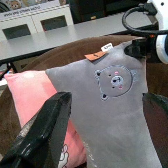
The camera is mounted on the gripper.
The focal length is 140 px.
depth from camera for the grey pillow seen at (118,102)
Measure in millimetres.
335
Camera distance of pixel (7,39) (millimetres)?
1393
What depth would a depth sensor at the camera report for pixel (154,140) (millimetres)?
82
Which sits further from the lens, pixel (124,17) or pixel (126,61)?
pixel (126,61)
